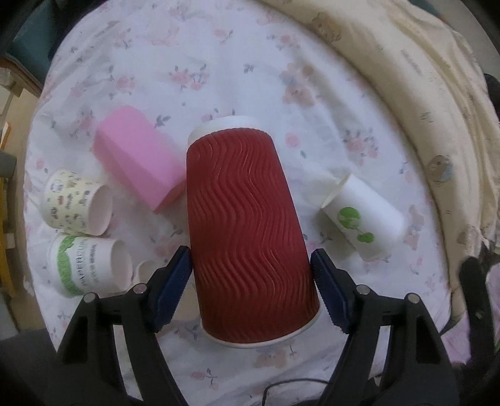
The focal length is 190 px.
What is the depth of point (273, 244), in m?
0.092
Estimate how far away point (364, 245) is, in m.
0.168
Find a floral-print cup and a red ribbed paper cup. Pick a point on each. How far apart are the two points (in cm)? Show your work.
Floral-print cup: at (365, 217), depth ≈ 16.1 cm
Red ribbed paper cup: at (257, 296), depth ≈ 8.3 cm
Offset across the image ≈ 11.0 cm
Depth offset = 16.1 - 8.3 = 7.8 cm
Straight-line distance = sqrt(offset across the image^2 + depth offset^2) = sqrt(11.0^2 + 7.8^2) = 13.5 cm
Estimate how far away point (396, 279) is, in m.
0.207
